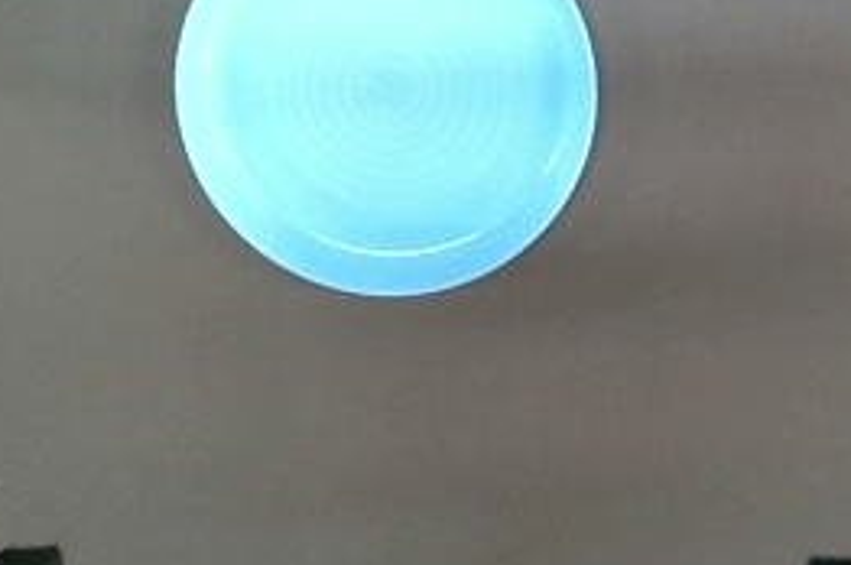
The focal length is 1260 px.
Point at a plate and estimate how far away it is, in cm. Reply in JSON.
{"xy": [381, 47], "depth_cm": 56.3}
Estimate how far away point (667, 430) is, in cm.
60.3
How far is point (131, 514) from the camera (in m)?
0.618
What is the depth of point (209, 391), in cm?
60.3
